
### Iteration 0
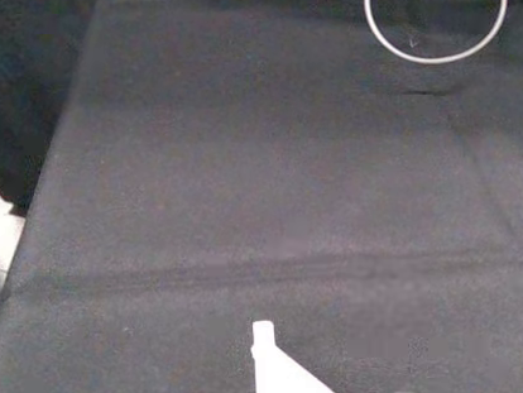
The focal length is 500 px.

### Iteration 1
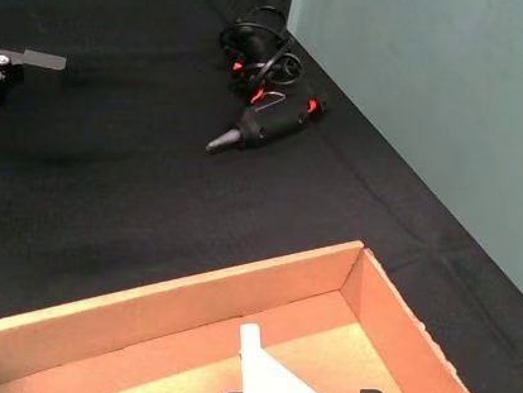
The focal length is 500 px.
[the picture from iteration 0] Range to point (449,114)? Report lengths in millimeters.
About 306 millimeters.

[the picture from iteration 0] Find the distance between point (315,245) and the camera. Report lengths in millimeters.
About 244 millimeters.

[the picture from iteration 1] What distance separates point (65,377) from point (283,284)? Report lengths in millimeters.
About 117 millimeters.

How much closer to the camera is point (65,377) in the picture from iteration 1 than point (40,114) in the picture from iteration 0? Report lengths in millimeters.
782 millimeters.

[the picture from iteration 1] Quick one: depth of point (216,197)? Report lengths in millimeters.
About 332 millimeters.

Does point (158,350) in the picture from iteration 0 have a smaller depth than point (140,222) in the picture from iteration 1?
Yes.

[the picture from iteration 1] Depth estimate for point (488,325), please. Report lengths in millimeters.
About 303 millimeters.

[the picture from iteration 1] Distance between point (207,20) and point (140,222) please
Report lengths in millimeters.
About 280 millimeters.

